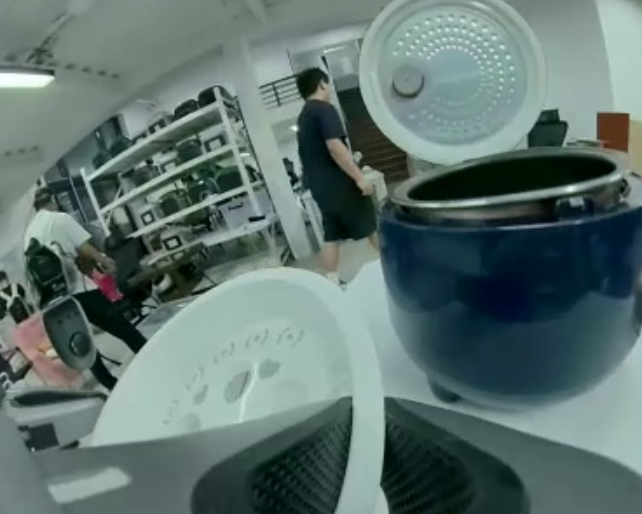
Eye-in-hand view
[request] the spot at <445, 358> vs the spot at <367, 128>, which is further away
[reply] spot at <367, 128>
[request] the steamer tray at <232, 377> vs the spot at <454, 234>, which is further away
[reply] steamer tray at <232, 377>
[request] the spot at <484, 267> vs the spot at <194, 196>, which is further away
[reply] spot at <194, 196>
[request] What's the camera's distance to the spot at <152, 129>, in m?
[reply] 2.66
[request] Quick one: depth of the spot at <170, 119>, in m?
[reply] 2.61
